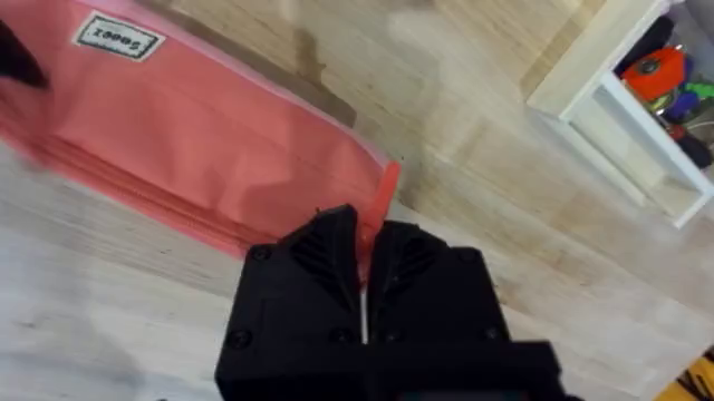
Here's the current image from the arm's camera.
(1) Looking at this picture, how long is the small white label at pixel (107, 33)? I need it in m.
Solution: 0.038
